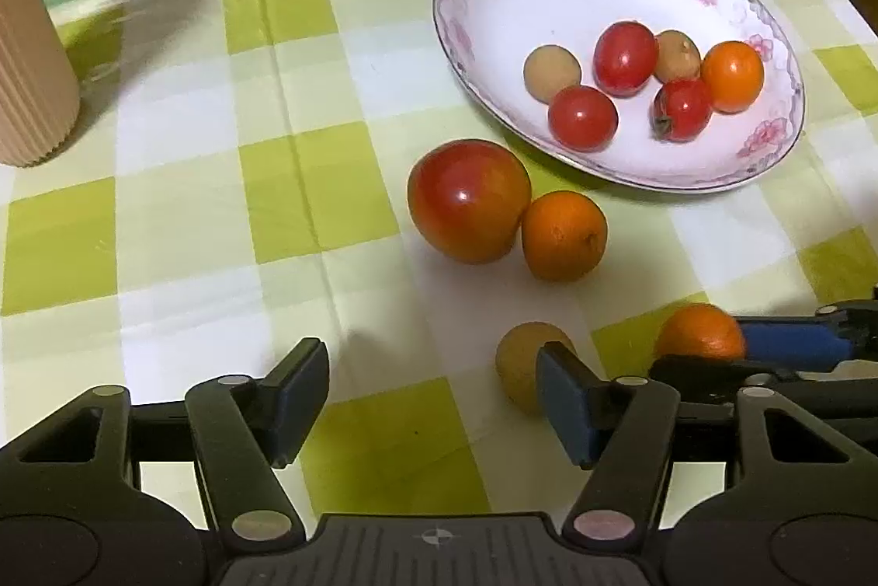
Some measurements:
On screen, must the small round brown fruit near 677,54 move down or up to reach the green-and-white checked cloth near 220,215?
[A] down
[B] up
A

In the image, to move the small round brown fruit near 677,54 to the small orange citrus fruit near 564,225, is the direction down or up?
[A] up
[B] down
B

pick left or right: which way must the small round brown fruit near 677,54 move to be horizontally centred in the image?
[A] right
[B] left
B

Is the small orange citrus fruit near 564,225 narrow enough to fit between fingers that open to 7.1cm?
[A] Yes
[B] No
A

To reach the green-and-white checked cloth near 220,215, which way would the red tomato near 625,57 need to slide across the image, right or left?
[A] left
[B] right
A

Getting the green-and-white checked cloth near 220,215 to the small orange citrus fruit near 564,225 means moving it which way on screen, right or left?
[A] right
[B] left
A

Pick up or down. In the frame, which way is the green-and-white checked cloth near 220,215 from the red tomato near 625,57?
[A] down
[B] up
A

